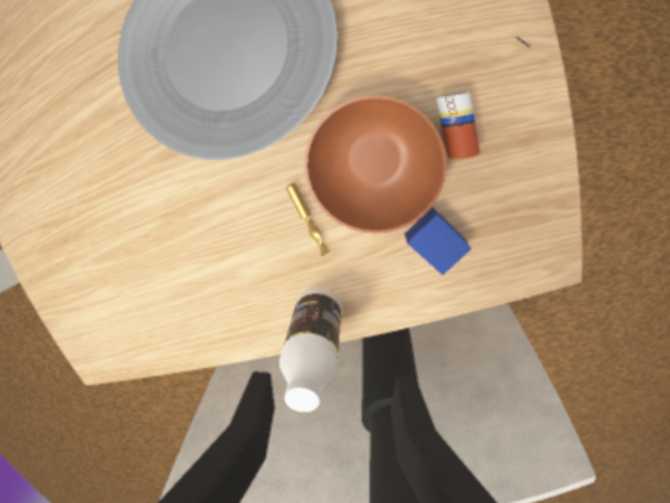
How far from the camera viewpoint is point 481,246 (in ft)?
1.336

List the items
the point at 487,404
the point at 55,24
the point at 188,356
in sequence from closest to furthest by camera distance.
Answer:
the point at 55,24, the point at 188,356, the point at 487,404

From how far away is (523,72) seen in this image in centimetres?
32.6

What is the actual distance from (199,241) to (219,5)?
0.863 ft

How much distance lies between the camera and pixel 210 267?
1.449ft

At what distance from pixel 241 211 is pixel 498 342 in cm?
65.2

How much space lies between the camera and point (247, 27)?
0.326 meters

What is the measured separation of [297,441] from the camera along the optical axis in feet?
2.323

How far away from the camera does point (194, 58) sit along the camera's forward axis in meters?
0.340

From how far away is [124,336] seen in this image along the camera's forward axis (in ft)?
1.638

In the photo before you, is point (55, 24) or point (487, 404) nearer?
point (55, 24)

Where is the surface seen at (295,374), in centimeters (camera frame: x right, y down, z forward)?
(-3.6, 11.0, 32.7)

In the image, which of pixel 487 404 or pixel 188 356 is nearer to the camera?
pixel 188 356

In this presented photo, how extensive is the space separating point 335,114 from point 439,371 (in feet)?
2.050

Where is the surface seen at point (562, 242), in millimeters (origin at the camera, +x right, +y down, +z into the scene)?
(269, -14, 397)

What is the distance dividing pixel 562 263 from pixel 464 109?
9.06 inches

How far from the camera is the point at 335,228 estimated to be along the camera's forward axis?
1.350ft
